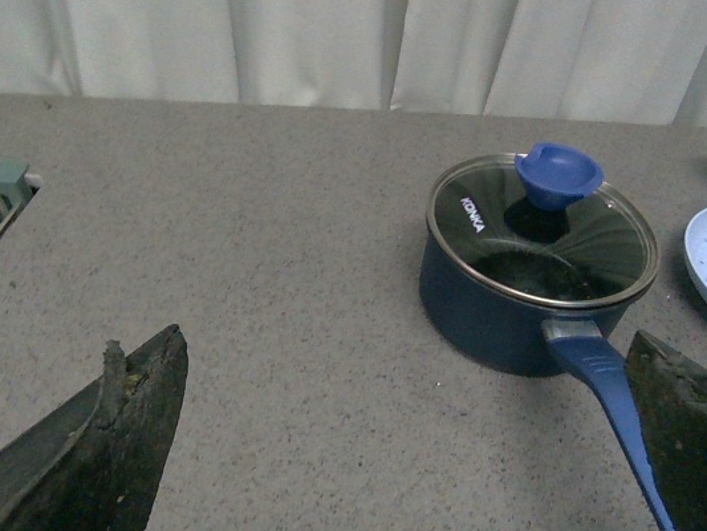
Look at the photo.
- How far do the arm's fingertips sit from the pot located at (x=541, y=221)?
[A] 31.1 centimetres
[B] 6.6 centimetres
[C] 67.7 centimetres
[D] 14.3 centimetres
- [A]
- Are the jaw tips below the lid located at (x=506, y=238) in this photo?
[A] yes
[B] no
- [A]
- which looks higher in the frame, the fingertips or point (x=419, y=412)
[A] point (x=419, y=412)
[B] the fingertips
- [B]
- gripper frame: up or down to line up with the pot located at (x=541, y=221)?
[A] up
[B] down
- [B]
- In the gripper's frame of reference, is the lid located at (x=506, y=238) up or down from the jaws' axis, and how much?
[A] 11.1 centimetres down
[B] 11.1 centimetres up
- [A]
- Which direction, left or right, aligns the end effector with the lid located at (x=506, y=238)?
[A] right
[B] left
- [A]
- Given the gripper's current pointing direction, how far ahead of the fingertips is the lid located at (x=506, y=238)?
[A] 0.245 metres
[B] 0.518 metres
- [A]
